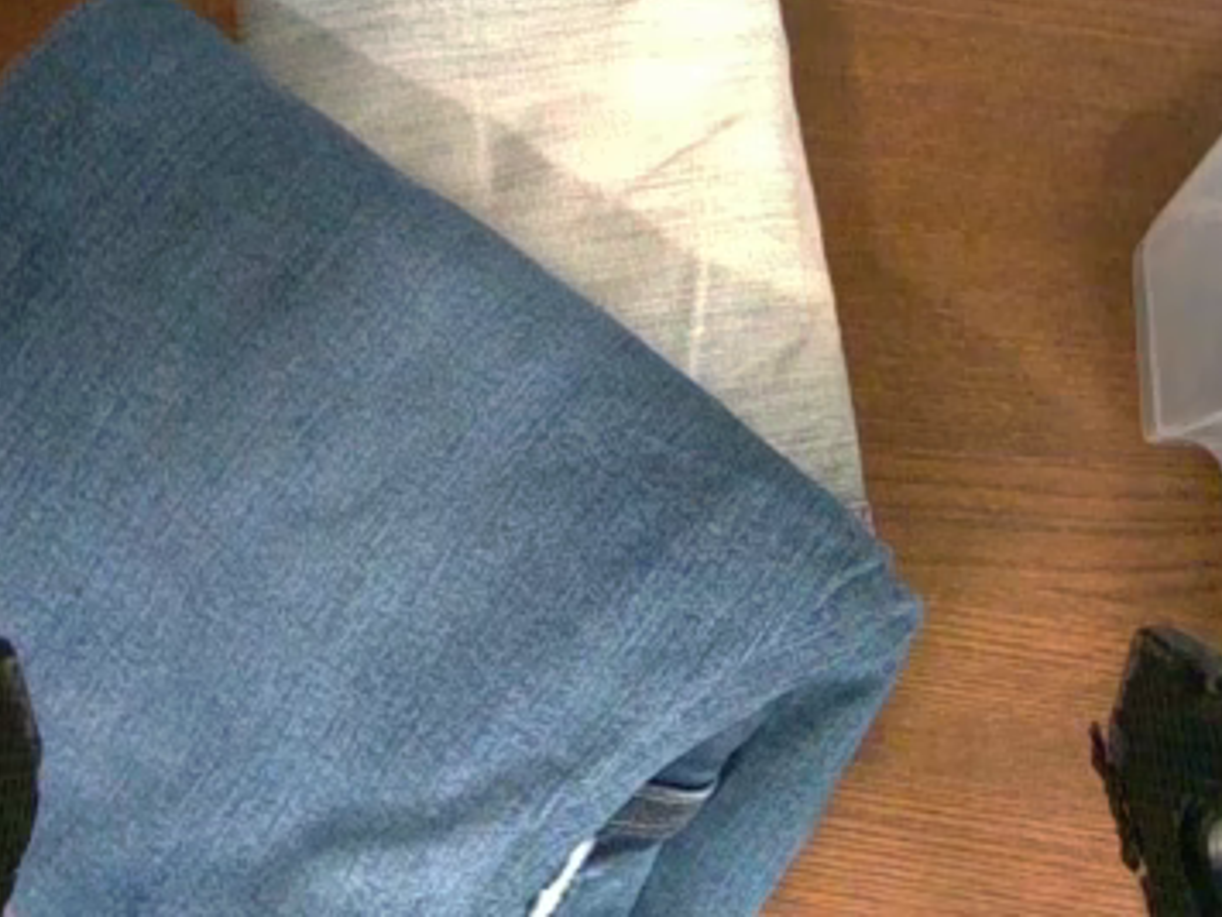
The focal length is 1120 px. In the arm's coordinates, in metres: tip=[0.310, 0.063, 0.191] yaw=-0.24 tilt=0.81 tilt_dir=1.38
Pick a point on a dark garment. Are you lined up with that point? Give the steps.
Dark garment: pixel (217, 434)
Spot straight below the gripper: (608, 707)
Error right in the picture ≈ -0.082 m
Error up in the picture ≈ 0.053 m
Picture right, in the arm's axes = (cos(yaw), sin(yaw)) = (cos(-0.24), sin(-0.24)) = (0.971, -0.238)
Picture up, in the arm's axes = (-sin(yaw), cos(yaw)) = (0.238, 0.971)
Move = error right × picture right + error up × picture up = -0.082 × (0.971, -0.238) + 0.053 × (0.238, 0.971) = (-0.067, 0.071) m
Goal = tip + move = (0.310, 0.063) + (-0.067, 0.071) = (0.243, 0.134) m
Length of the move = √((-0.067)² + 0.071²) = 0.098 m
Lined up (within 0.02 m)? 0.098 ≥ 0.02, so no
